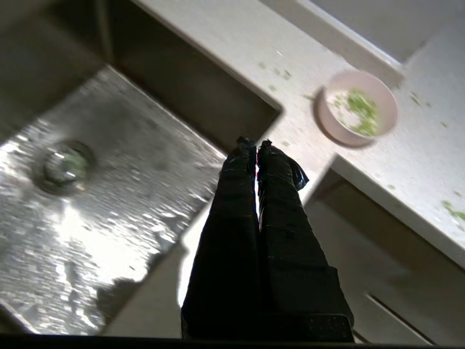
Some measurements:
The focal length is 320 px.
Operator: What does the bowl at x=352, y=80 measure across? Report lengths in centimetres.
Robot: Approximately 11.9 cm
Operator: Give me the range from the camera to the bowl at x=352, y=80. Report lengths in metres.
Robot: Approximately 0.505 m
